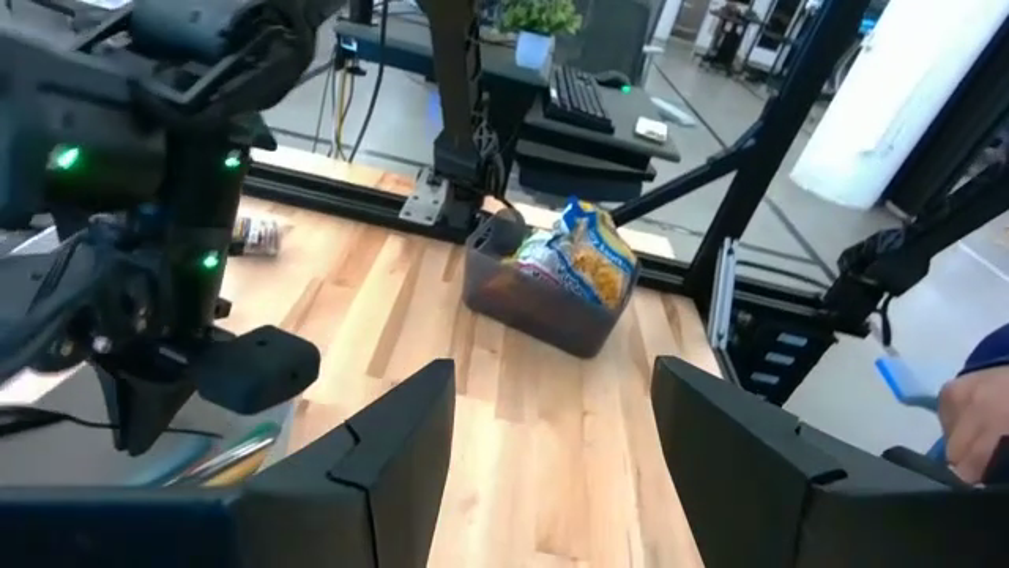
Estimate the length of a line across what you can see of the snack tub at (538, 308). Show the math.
Real size ≈ 18.6 cm
Edges: (465, 261), (620, 314)
Apparent size = √((620 − 465)² + (314 − 261)²) = 164 px
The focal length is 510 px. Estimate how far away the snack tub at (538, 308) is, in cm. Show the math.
Distance = focal length × real size ÷ apparent size = 510 × 18.6 ÷ 164 = 57.8 cm
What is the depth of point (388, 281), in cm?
62.7
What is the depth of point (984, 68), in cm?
338.6
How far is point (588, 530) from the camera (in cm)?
41.7
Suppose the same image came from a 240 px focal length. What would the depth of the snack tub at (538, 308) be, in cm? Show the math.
Distance = focal length × real size ÷ apparent size = 240 × 18.6 ÷ 164 = 27.2 cm
